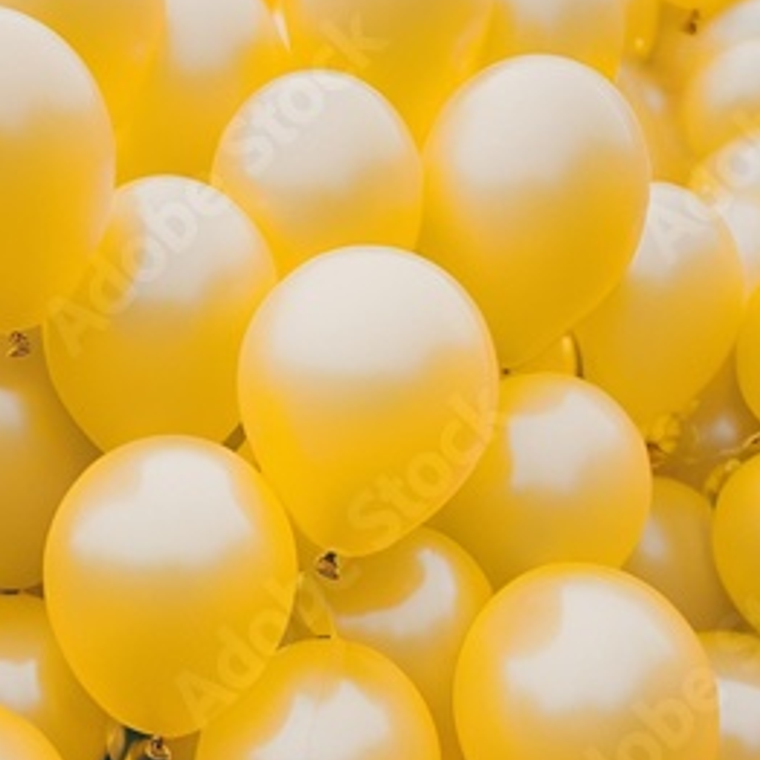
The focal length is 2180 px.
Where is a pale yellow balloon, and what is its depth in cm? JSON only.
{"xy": [366, 393], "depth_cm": 212.0}
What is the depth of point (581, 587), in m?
2.203
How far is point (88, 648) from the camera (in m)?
2.126
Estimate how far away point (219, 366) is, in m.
2.283
